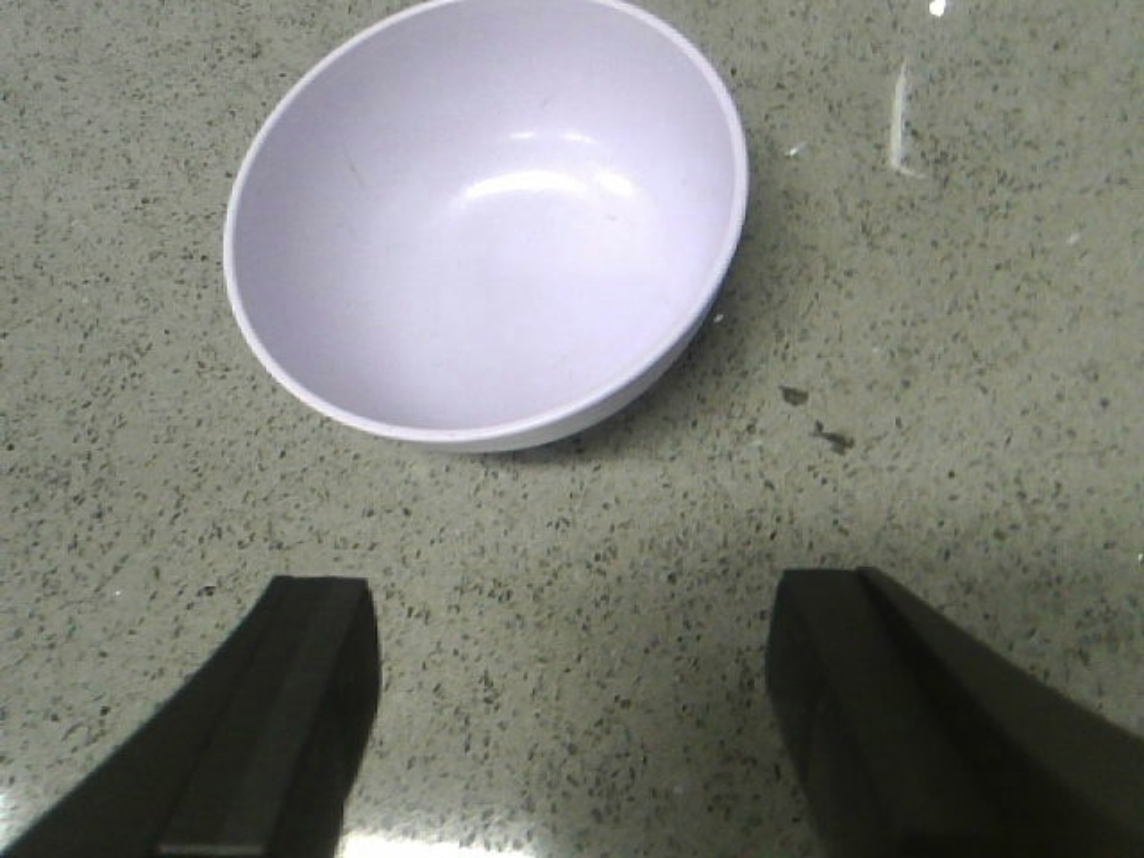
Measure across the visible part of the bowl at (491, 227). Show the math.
Physical span ≈ 13.3 cm
Edge pixels: (224, 227), (742, 227)
Span in pixels = 742 - 224 = 518 px
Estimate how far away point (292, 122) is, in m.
0.246
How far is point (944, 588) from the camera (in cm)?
22.3
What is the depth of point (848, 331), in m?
0.254
